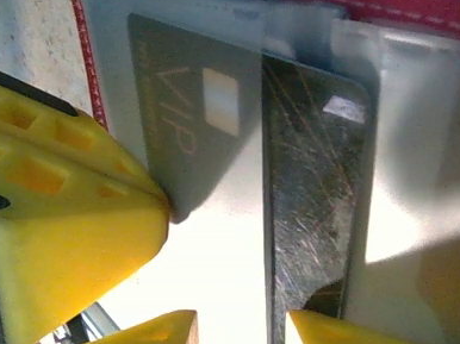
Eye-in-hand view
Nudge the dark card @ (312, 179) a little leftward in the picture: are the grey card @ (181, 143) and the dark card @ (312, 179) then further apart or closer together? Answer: closer together
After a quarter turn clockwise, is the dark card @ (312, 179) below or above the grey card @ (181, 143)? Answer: below
